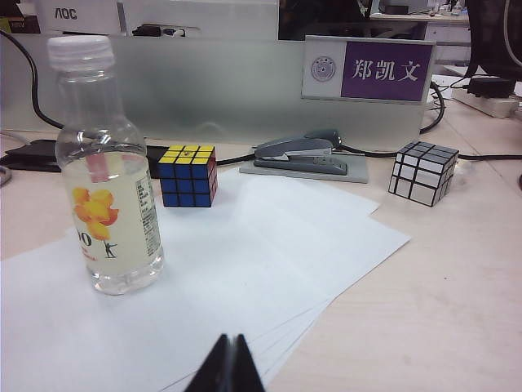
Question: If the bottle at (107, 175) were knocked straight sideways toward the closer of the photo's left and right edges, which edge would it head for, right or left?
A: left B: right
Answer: A

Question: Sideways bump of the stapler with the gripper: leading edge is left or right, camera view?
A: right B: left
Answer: A

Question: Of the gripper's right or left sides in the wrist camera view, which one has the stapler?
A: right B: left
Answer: A

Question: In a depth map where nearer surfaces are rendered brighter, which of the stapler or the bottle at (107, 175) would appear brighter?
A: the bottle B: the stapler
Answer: A

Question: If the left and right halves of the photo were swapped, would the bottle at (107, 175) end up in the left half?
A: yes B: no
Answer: B

